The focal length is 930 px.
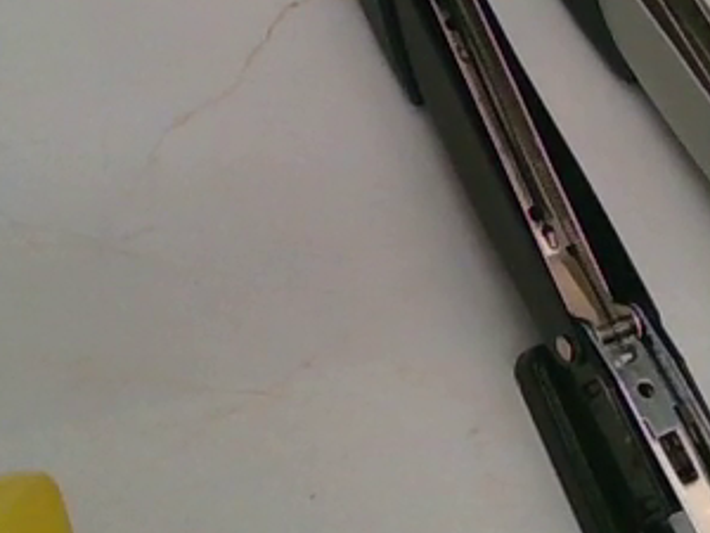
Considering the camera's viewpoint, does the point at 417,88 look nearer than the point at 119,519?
No

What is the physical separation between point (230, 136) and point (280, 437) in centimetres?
7.8

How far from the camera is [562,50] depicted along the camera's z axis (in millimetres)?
270

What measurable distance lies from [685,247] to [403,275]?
0.080 m

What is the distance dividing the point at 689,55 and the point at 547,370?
0.316 ft

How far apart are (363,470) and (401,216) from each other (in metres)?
0.065

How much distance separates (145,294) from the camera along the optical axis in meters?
0.225

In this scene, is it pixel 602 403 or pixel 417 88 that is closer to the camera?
pixel 602 403

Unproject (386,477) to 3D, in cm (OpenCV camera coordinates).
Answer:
(0.8, 4.7, 21.7)

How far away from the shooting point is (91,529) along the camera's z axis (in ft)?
0.674

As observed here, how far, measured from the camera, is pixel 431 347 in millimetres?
230

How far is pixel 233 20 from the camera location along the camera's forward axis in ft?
0.846

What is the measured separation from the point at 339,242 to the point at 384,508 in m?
0.065

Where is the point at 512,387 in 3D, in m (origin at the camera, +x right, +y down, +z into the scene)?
(0.039, 0.029, 0.229)

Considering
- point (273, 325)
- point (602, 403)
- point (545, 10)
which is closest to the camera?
point (602, 403)

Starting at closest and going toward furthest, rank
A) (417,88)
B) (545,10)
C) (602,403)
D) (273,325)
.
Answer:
(602,403) → (273,325) → (417,88) → (545,10)

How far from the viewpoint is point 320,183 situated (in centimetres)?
24.3

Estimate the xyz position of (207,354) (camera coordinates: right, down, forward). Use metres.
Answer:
(-0.034, 0.020, 0.222)

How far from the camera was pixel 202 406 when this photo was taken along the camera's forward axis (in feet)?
0.715

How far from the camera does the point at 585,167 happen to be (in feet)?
0.841

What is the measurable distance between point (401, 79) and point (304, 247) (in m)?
0.056

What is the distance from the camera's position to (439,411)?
22.4cm

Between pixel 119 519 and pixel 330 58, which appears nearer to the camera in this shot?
pixel 119 519
